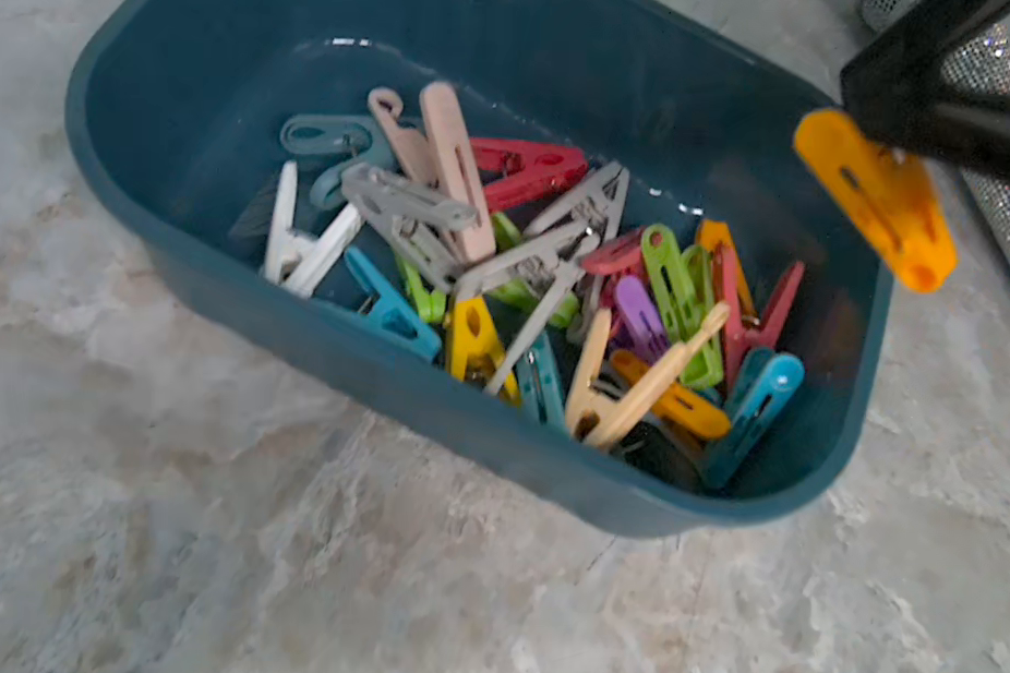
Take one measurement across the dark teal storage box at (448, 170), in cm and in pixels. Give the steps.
Actual span: about 24.2 cm
Edge pixels: (126, 1), (868, 391)
Span in pixels = sqrt((868 - 126)^2 + (391 - 1)^2) = 838 px
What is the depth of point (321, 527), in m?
0.23
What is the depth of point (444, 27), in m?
0.30
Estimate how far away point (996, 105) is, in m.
0.15
